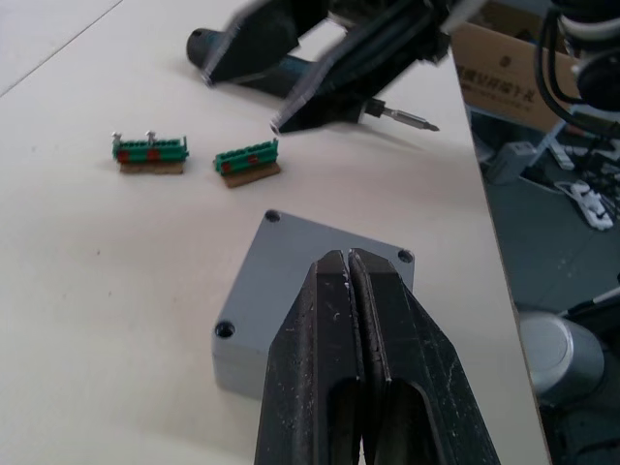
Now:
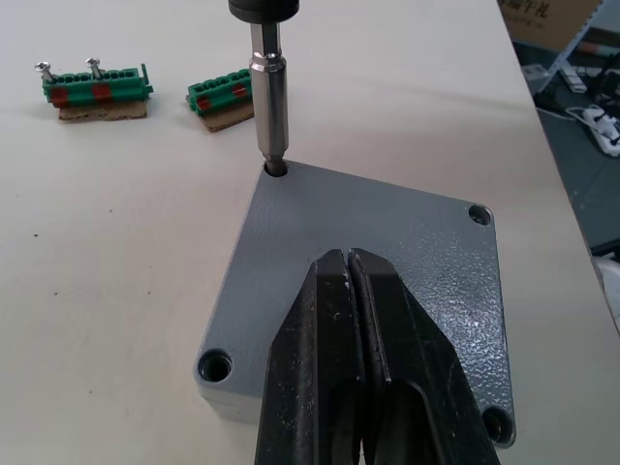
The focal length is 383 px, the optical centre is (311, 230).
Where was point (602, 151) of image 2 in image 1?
[589, 224]
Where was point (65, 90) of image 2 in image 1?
[127, 152]
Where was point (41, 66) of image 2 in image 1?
[114, 135]
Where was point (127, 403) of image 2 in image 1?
[155, 370]
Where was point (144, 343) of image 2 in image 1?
[170, 331]
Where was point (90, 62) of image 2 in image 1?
[149, 134]
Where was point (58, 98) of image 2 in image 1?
[122, 157]
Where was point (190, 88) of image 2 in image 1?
[217, 156]
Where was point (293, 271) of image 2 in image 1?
[275, 279]
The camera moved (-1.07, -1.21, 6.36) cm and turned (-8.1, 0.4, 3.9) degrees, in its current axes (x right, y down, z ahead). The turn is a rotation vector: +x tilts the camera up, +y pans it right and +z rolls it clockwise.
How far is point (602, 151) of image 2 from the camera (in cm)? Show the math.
Same point in image 1: (589, 224)
Lens distortion: small
With the camera's turn undone = (589, 224) rotated by (8.1, -0.4, -3.9) degrees = (586, 150)
Disparity in x = 586 - 602 = -16 px
Pixels from centre = 586 - 311 = 275 px
Depth = (focal length * move right - pixels from centre * move ahead) / disparity = (383 * (-1.07) - 275 * 6.36) / (-16) = (-409.81 - 1749) / (-16) = -2158.81 / (-16) = 134.9 cm
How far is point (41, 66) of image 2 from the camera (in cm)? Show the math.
Same point in image 1: (114, 135)
Lens distortion: small
With the camera's turn undone = (114, 135) rotated by (8.1, -0.4, -3.9) degrees = (94, 89)
Disparity in x = 94 - 41 = 53 px
Pixels from centre = 94 - 311 = -217 px
Depth = (focal length * move right - pixels from centre * move ahead) / disparity = (383 * (-1.07) - (-217) * 6.36) / 53 = (-409.81 - (-1380.12)) / 53 = 970.31 / 53 = 18.3 cm
